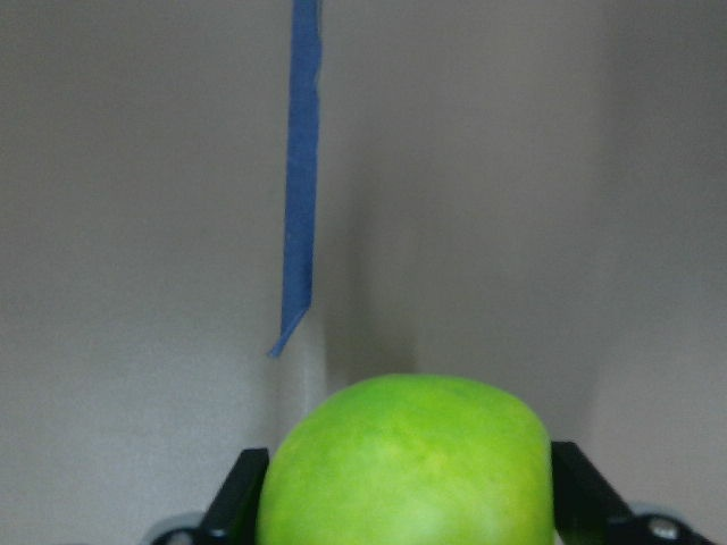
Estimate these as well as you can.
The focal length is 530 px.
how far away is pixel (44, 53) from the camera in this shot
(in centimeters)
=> roughly 16.7 cm
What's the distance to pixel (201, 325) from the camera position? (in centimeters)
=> roughly 17.9 cm
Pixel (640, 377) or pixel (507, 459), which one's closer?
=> pixel (507, 459)
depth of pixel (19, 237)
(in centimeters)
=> roughly 17.6 cm
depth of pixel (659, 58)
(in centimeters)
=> roughly 16.4 cm
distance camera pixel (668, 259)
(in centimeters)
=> roughly 17.3 cm
